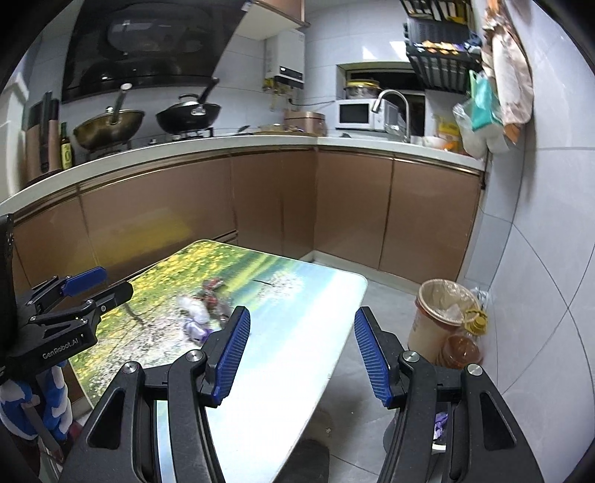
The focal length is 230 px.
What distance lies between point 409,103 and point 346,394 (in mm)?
1918

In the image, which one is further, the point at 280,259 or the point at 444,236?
the point at 444,236

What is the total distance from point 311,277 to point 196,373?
49.6 centimetres

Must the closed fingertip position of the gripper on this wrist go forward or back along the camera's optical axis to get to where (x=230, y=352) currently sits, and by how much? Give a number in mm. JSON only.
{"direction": "back", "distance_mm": 46}

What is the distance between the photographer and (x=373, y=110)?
117.3 centimetres

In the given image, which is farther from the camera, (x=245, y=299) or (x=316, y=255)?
(x=316, y=255)

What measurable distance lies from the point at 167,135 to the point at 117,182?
2.377 ft

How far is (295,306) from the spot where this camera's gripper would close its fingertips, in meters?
0.344

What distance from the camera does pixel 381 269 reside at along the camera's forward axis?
1.271 meters

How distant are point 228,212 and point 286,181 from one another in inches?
14.57

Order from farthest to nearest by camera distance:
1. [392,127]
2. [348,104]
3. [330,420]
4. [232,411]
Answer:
1. [348,104]
2. [392,127]
3. [330,420]
4. [232,411]

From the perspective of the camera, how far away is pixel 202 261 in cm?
63.1

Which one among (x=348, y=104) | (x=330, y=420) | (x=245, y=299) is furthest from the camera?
(x=348, y=104)

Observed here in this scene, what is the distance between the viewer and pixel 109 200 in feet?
1.535

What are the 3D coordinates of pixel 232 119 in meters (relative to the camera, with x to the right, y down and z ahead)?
(-0.473, -0.900, 1.304)

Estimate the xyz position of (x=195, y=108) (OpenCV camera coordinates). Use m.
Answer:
(-0.442, -0.595, 0.731)

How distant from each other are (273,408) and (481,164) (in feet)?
3.703

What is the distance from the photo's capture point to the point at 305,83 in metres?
1.570

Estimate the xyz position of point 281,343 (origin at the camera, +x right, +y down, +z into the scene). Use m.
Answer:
(-0.037, 0.157, 0.375)

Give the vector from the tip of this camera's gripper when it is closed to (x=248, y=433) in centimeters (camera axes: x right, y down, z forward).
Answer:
(-7.1, 19.8, 9.6)

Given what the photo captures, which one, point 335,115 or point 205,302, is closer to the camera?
point 205,302

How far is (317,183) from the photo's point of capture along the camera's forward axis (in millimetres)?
1314

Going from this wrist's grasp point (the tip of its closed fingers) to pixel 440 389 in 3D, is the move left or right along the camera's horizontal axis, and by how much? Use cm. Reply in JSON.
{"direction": "right", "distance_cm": 4.9}

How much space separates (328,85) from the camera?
1487mm

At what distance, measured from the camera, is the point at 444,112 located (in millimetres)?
1101

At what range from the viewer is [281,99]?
1.563 metres

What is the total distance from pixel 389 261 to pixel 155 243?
1.133 metres
